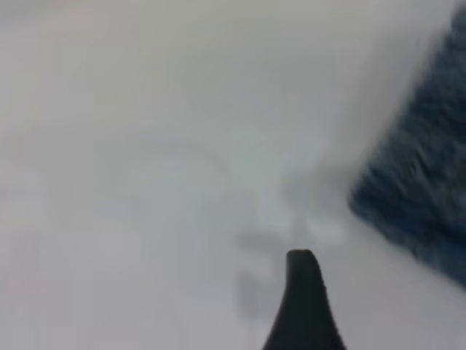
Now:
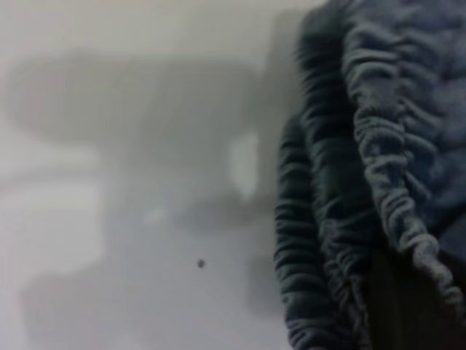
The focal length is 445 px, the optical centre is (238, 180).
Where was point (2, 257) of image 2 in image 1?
[175, 187]
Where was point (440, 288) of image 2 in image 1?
on the gripper
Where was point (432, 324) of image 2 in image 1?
on the gripper
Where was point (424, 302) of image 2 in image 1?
on the gripper
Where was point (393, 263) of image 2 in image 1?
on the gripper
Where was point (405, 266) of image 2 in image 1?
on the gripper
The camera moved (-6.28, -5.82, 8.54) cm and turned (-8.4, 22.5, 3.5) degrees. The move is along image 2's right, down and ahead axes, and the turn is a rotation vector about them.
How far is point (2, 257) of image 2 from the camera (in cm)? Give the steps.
Same point in image 1: (175, 187)
Lens distortion: small
Without the rotation = (175, 187) rotated by (8.4, -22.5, -3.5) degrees = (-28, 127)
Parallax in y = 127 − 257 = -130 px
Pixels from centre = 127 − 180 = -53 px
Depth = (focal length × move down − pixels from centre × move ahead) ÷ parallax = (445 × (-5.82) − (-53) × 8.54) ÷ (-130) = (-2589.9 − (-452.62)) ÷ (-130) = -2137.28 ÷ (-130) = 16.4 cm
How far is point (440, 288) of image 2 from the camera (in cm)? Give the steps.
Same point in image 1: it moves with the camera, so can't triangulate
Estimated depth ≈ 10.4 cm
